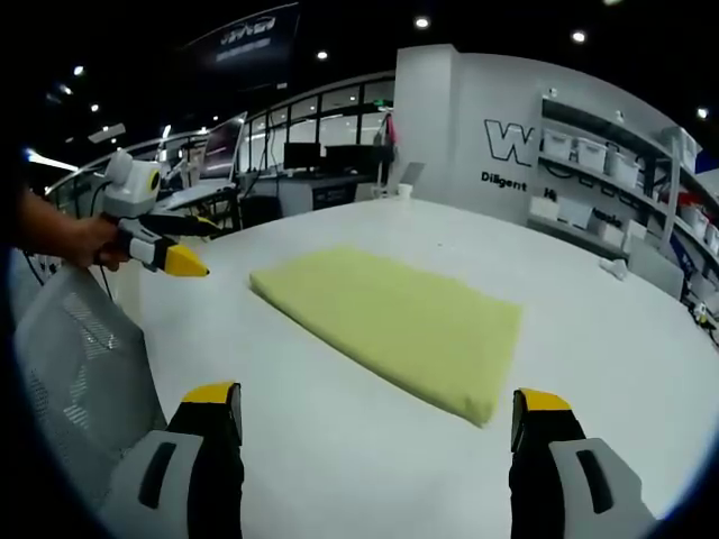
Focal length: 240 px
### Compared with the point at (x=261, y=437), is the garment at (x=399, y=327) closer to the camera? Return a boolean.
False

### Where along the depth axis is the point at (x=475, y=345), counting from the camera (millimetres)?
Estimated at 244mm.

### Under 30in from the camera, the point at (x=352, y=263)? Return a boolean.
True

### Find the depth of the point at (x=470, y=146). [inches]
About 87.1in from the camera.

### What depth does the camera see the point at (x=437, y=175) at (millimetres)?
Roughly 2409mm from the viewpoint.

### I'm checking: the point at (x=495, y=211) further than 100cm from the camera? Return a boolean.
True

